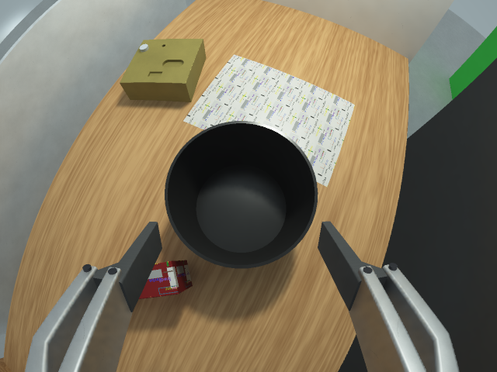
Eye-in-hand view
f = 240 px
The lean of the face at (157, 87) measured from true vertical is 0°.
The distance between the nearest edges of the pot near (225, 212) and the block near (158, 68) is 14.7 cm.
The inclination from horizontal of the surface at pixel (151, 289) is 0°.
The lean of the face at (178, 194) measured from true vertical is 7°.
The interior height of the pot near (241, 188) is 11.1 cm.
